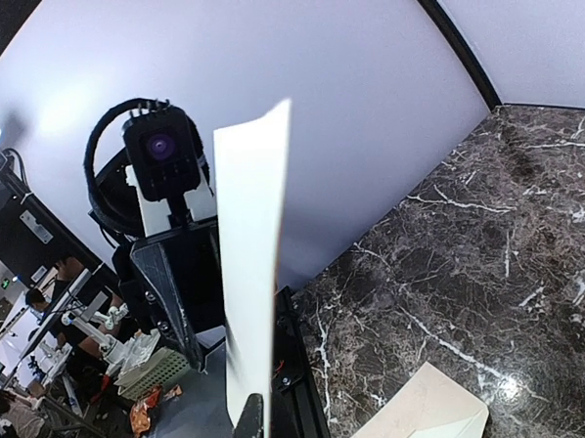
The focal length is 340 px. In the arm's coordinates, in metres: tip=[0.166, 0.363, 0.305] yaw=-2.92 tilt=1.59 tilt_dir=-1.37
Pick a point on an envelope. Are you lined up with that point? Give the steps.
Envelope: pixel (430, 425)
Going straight down, the gripper lands: below the picture
Gap right in the picture ~ -0.013 m
Gap up in the picture ~ 0.126 m
Picture right, in the arm's axes = (cos(yaw), sin(yaw)) = (cos(-2.92), sin(-2.92)) = (-0.976, -0.220)
Picture up, in the arm's axes = (-sin(yaw), cos(yaw)) = (0.220, -0.976)
Move = gap right * picture right + gap up * picture up = -0.013 * (-0.976, -0.220) + 0.126 * (0.220, -0.976) = (0.040, -0.120) m
Target = tip + move = (0.166, 0.363) + (0.040, -0.120) = (0.206, 0.243) m
Length of the move = sqrt(0.040**2 + (-0.120)**2) = 0.126 m
Lined up (within 0.02 m)? 0.126 >= 0.02, so no
